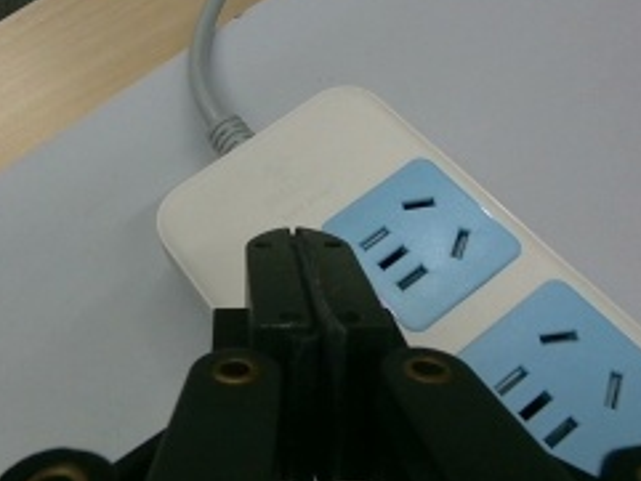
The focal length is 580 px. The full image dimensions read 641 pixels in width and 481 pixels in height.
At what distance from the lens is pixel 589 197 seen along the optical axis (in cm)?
18.0

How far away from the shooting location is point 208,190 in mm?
147

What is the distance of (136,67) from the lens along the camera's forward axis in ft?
0.769

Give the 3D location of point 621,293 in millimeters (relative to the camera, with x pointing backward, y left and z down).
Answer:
(-167, -80, 14)

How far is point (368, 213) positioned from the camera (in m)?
0.142

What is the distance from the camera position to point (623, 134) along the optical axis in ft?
0.625

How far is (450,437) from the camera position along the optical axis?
0.203ft

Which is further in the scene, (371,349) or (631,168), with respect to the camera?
(631,168)

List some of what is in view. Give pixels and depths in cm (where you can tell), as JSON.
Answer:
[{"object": "cable", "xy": [203, 65]}, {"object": "strip", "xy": [309, 168], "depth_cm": 14.8}]

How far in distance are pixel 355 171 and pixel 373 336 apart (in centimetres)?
7.6

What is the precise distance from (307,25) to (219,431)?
0.183 metres

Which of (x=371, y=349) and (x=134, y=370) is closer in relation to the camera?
(x=371, y=349)

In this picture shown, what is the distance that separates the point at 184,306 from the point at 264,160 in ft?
0.161

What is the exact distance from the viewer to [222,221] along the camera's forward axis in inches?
5.60

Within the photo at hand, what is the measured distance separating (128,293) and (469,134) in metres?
0.117

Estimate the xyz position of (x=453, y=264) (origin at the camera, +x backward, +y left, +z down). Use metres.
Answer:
(-0.136, -0.030, 0.005)

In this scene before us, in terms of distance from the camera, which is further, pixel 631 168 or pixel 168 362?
pixel 631 168

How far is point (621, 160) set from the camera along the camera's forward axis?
0.186 m
